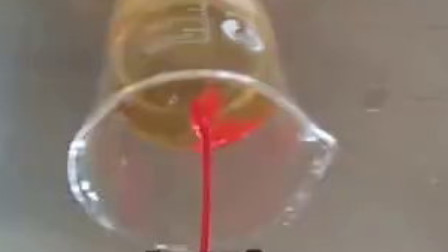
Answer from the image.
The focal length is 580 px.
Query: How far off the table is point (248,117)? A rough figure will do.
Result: Approx. 46 millimeters
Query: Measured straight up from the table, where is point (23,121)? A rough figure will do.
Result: Approx. 0 millimeters
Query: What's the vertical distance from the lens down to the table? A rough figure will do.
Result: Approx. 231 millimeters
